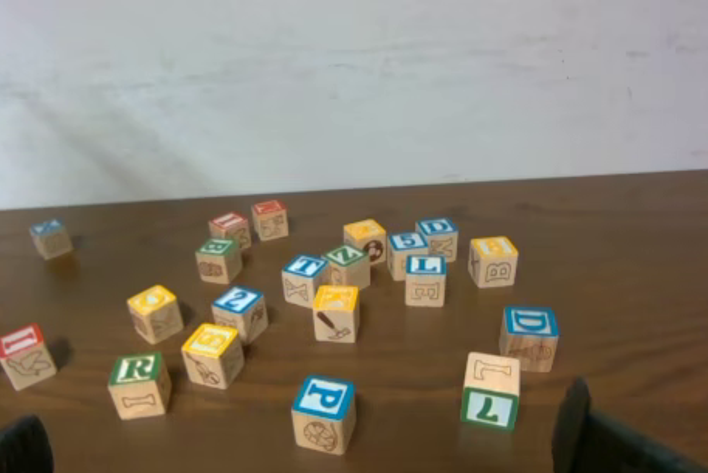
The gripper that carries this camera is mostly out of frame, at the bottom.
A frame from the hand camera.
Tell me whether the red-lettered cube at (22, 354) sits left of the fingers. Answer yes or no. Yes.
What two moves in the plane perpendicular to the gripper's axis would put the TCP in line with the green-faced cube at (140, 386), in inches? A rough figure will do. The sideways and vertical offset from the gripper's axis to the green-faced cube at (140, 386) is 4 inches to the left and 5 inches down.
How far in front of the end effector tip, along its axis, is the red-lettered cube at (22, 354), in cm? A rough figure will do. It's 22 centimeters.
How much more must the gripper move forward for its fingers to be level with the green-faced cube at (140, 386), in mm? Something like 186 millimeters.
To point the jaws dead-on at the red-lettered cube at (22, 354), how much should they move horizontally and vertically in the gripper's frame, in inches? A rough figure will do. You'd move 8 inches to the left and 5 inches down.
